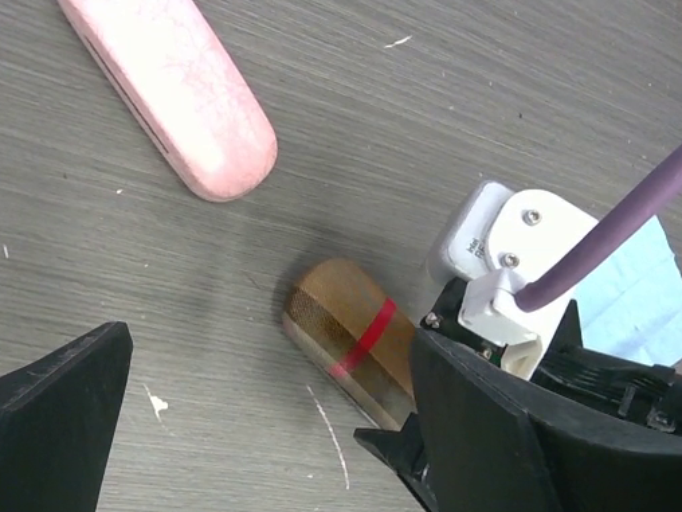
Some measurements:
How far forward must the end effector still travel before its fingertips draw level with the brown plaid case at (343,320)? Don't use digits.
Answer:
ten centimetres
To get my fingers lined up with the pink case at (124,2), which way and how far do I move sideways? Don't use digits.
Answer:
left: eight centimetres
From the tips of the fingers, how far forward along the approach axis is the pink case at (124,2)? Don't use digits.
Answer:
twenty centimetres
